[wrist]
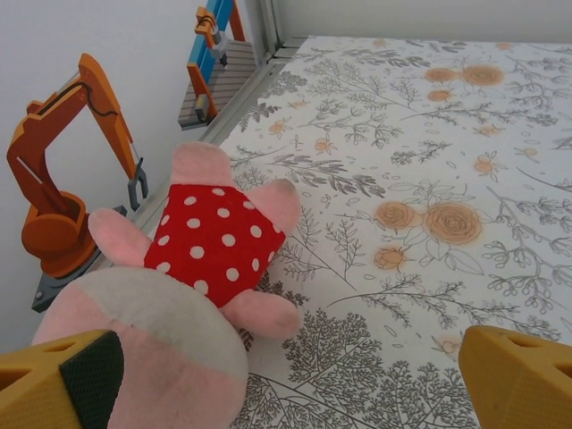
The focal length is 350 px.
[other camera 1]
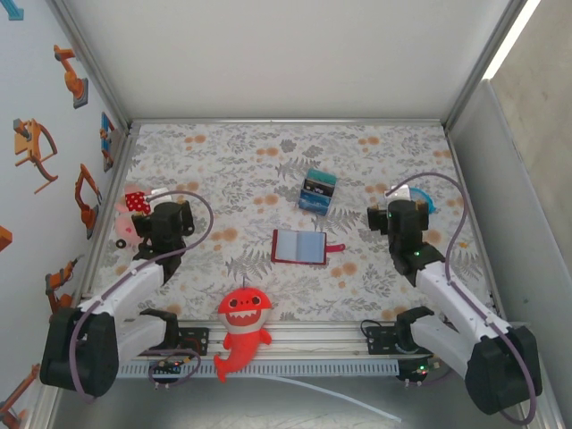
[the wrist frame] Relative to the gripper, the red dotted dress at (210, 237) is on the left.
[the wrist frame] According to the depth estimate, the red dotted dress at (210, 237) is 8.2 inches from the camera.
